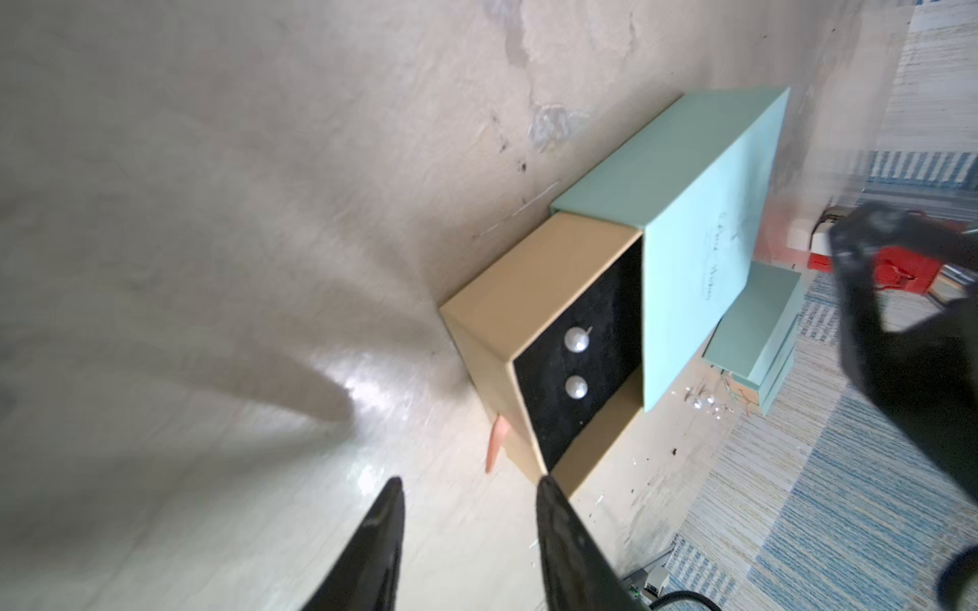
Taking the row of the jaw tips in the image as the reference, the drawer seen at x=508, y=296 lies above it.
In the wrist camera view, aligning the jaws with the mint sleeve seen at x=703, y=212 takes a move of 78 millimeters right and 60 millimeters up.
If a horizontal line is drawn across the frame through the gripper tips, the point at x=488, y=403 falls above it.
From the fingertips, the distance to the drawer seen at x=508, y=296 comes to 51 millimeters.
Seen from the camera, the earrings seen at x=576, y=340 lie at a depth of 118 millimeters.
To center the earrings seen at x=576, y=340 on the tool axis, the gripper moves 36 millimeters right and 22 millimeters up.
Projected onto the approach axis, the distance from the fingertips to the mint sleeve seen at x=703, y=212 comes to 52 millimeters.
